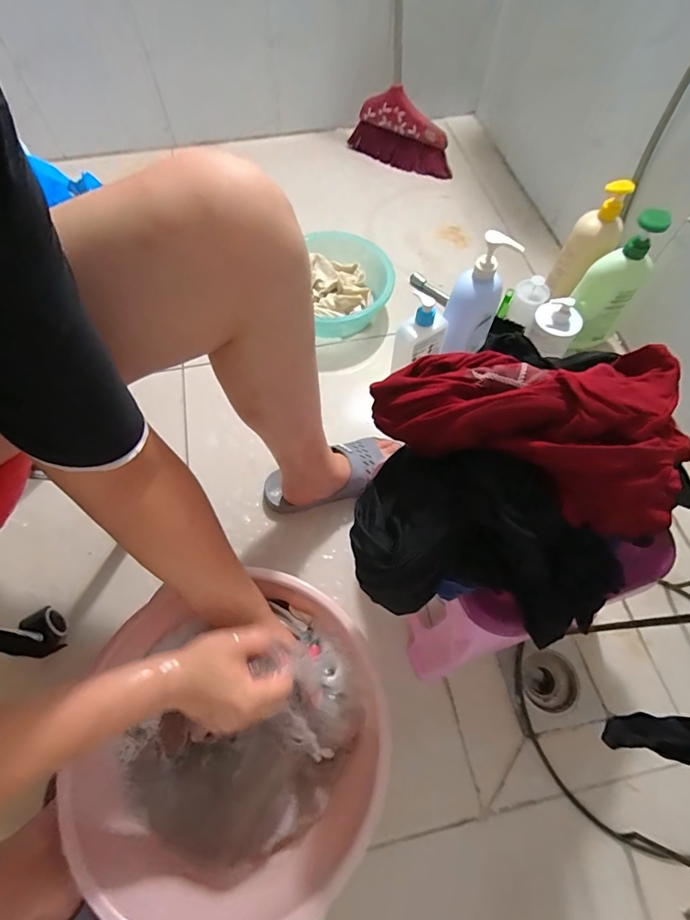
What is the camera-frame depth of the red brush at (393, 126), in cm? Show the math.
Edges: (350, 135), (451, 178)
True size parallel to the image plane ~ 29.5 cm
Size in the image = sqrt((451 - 350)**2 + (178 - 135)**2) = 110 px
Focal length ~ 420 px
Distance = focal length * true size / size in the image = 420 * 29.5 / 110 = 112.6 cm
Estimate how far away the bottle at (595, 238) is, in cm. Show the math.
Edges: (635, 184), (549, 293)
True size parallel to the image plane ~ 25.1 cm
Size in the image = sqrt((635 - 549)**2 + (293 - 184)**2) = 139 px
Distance = focal length * true size / size in the image = 420 * 25.1 / 139 = 75.8 cm
